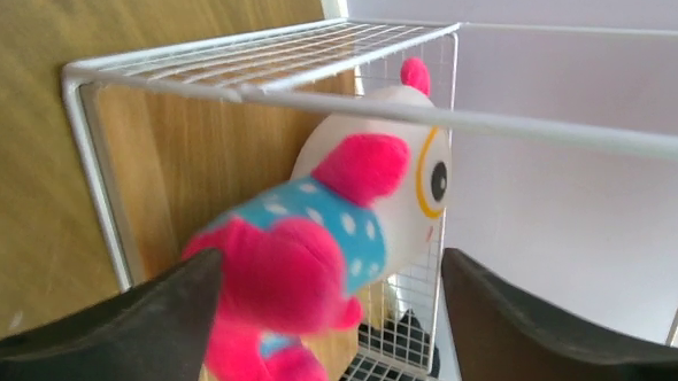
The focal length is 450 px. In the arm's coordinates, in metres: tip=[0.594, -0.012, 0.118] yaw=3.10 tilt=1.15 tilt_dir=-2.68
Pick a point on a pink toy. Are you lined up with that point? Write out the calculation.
Pink toy: at (359, 209)
Going straight down, the gripper lands at: (330, 260)
Gap right in the image: about 0.046 m
Gap up in the image: about -0.003 m
Image right, in the arm's axes = (cos(yaw), sin(yaw)) = (cos(3.10), sin(3.10)) = (-0.999, 0.042)
Image up, in the arm's axes = (-sin(yaw), cos(yaw)) = (-0.042, -0.999)
Move = gap right * image right + gap up * image up = 0.046 * (-0.999, 0.042) + (-0.003) * (-0.042, -0.999) = (-0.046, 0.005) m
New position = tip + move = (0.594, -0.012) + (-0.046, 0.005) = (0.548, -0.007) m
Distance to move = sqrt((-0.046)^2 + 0.005^2) = 0.046 m
Lined up (within 0.02 m)? 0.046 >= 0.02, so no
